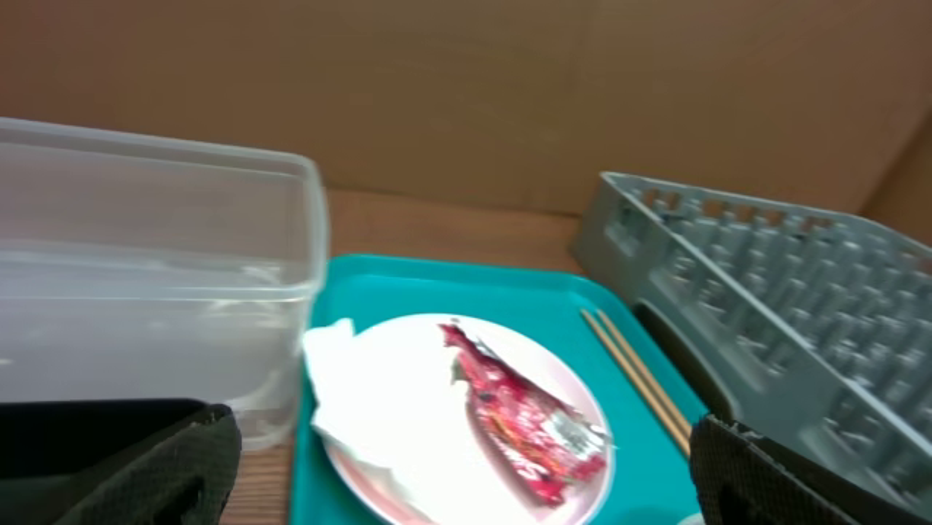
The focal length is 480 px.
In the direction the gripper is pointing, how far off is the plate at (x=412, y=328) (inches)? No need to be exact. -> Roughly 9 in.
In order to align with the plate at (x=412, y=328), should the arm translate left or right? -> Left.
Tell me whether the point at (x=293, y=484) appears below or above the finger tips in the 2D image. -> Below.
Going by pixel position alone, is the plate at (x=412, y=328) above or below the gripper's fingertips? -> Above.
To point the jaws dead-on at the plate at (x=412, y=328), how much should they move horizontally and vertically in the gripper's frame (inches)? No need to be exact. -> Left: 2 in, down: 5 in.
